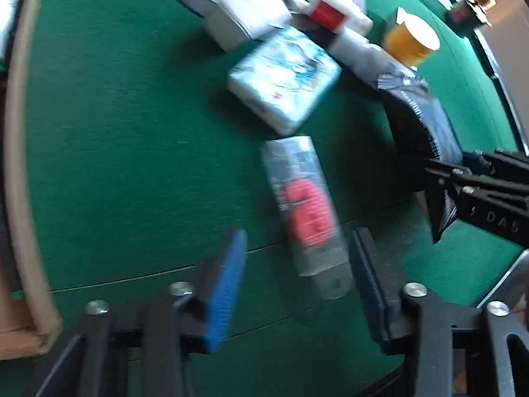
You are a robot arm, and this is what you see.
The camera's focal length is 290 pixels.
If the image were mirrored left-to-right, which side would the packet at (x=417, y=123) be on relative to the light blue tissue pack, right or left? Left.
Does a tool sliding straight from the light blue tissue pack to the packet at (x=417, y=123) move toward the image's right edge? Yes.
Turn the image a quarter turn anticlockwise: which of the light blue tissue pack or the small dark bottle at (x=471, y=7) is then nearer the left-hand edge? The small dark bottle.
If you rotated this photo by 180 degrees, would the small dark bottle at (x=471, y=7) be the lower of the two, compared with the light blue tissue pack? Yes.
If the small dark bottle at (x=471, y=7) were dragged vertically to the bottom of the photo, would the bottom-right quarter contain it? Yes.
